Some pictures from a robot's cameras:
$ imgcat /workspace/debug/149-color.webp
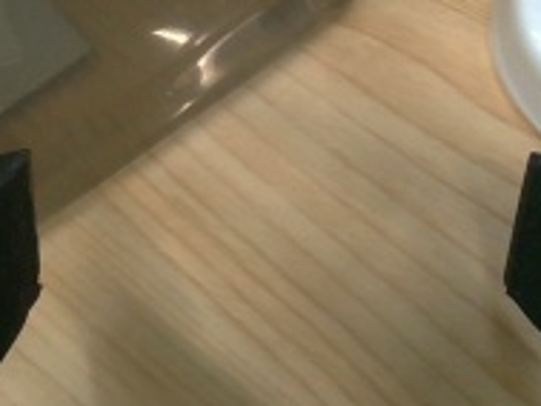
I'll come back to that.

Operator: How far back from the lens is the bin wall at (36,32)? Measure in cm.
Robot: 15.1 cm
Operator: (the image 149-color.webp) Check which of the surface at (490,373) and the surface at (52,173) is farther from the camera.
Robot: the surface at (52,173)
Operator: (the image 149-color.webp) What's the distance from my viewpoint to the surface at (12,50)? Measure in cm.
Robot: 14.9 cm
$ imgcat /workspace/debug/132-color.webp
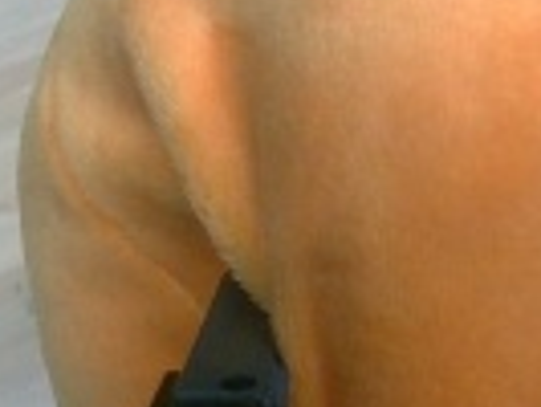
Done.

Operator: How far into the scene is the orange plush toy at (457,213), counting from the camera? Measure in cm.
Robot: 7.4 cm
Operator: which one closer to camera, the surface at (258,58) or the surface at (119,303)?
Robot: the surface at (258,58)
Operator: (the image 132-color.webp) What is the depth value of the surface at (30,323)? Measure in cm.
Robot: 26.1 cm
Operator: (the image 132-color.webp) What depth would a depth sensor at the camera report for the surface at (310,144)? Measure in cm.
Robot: 7.8 cm
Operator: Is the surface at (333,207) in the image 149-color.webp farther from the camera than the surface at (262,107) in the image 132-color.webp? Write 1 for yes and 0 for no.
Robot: 1
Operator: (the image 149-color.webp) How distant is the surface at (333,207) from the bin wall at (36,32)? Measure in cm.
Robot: 8.8 cm
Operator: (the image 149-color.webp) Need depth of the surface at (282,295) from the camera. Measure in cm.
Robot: 11.6 cm
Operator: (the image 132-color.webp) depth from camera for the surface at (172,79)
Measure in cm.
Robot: 8.6 cm
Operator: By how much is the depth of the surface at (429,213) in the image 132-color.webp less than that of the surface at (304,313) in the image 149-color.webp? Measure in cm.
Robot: 4.0 cm
